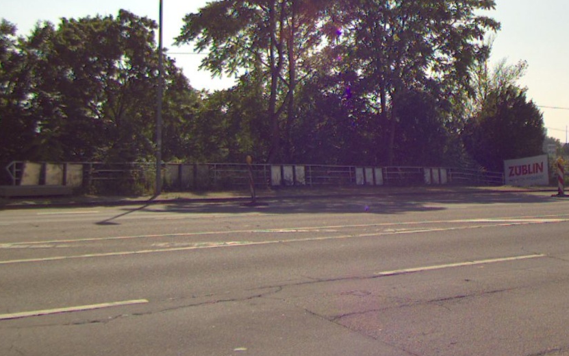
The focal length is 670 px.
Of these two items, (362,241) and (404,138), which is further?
(404,138)

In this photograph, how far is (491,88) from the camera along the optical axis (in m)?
39.3

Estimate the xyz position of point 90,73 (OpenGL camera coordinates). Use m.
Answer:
(-7.57, 3.98, -27.39)

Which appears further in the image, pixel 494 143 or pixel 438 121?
pixel 494 143

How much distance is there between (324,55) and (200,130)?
27.1ft

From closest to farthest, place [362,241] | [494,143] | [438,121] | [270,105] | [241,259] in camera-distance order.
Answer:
1. [241,259]
2. [362,241]
3. [270,105]
4. [438,121]
5. [494,143]

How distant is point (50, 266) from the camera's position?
8.38m

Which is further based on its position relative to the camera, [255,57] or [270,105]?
[255,57]

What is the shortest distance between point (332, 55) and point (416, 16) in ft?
18.3

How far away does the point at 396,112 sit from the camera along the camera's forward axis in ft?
128

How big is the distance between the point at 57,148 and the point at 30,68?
5.07 m

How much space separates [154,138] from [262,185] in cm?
606

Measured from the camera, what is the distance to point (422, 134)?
123 ft

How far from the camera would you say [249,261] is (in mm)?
8627

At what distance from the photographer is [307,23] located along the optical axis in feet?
123

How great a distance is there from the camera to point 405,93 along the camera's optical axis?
32.6 m

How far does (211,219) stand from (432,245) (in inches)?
210

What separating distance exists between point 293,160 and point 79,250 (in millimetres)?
21595

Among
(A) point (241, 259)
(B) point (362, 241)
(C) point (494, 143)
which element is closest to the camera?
(A) point (241, 259)

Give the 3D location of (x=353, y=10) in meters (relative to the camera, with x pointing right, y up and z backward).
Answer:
(3.43, 7.94, -32.79)

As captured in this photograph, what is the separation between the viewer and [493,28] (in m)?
34.7

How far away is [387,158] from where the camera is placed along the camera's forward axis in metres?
36.4

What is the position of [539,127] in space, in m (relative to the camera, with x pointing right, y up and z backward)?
(17.61, 3.32, -44.92)
